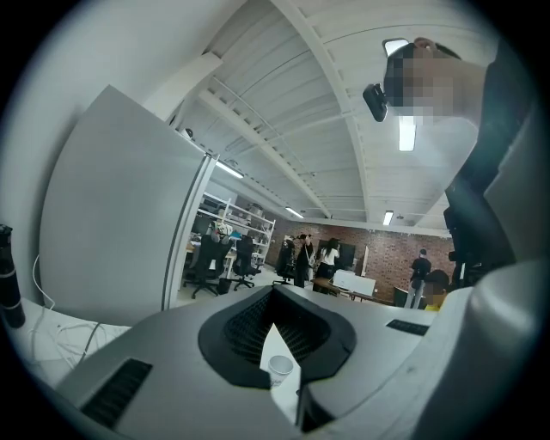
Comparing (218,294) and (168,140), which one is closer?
(168,140)

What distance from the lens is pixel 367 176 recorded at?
7.437 feet

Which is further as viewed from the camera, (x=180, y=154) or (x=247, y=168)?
(x=247, y=168)

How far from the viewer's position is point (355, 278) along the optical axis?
1700mm

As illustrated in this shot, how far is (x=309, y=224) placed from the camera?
574.2 cm

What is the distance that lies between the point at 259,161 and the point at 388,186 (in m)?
2.955

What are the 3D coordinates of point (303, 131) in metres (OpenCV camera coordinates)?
(0.446, -1.360, 1.779)

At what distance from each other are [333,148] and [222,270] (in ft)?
9.067

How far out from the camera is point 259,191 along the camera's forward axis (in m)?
4.286

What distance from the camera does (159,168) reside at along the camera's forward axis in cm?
34.8

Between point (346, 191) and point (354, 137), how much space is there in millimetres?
1963

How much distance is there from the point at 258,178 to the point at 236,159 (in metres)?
0.934

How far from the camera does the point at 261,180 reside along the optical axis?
390.2 centimetres

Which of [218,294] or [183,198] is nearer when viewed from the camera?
[183,198]

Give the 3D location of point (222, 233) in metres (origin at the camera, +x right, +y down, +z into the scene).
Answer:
(-0.762, 0.204, 1.792)

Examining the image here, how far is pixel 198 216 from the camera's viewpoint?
2425mm

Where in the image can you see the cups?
[281, 367]

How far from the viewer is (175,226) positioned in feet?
1.400
